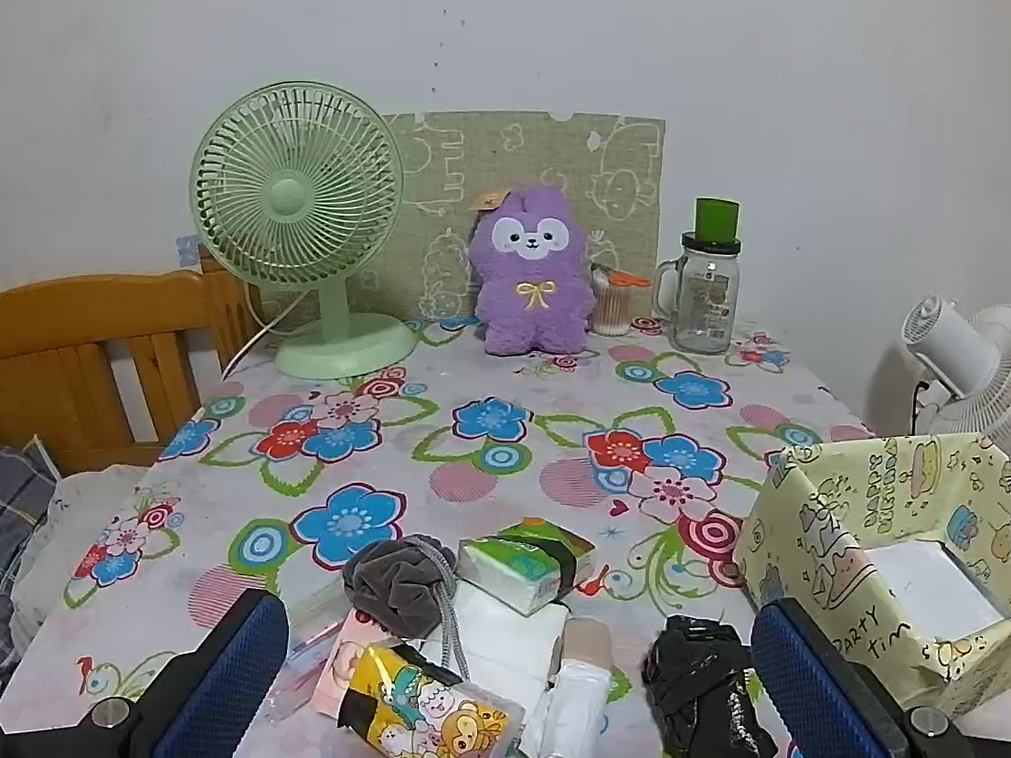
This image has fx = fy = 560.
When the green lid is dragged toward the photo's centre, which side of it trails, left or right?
right
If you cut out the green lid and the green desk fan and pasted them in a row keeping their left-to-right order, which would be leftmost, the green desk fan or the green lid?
the green desk fan
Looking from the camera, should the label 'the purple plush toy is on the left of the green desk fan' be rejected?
yes
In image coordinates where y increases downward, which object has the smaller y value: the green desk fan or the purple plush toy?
the green desk fan
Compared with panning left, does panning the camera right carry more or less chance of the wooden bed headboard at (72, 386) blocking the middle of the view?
less
